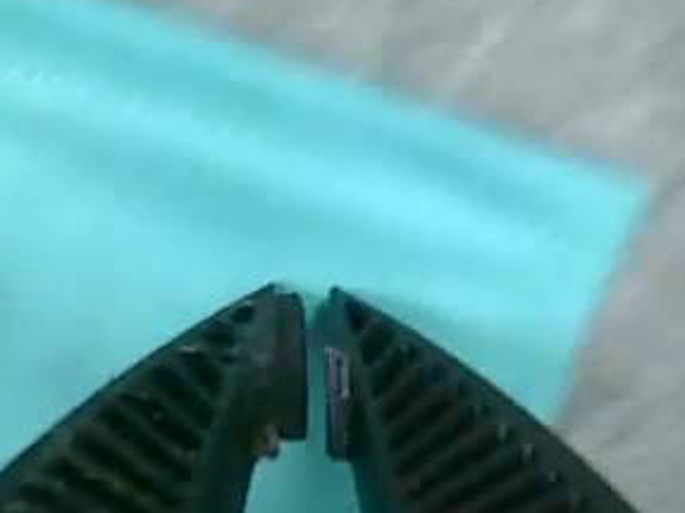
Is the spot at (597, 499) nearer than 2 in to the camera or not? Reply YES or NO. NO
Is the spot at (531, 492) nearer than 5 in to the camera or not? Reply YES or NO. YES
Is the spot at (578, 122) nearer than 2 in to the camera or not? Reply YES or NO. NO
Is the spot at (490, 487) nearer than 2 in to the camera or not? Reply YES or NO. NO
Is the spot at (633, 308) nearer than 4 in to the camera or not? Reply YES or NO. NO
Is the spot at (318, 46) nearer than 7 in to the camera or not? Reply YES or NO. YES
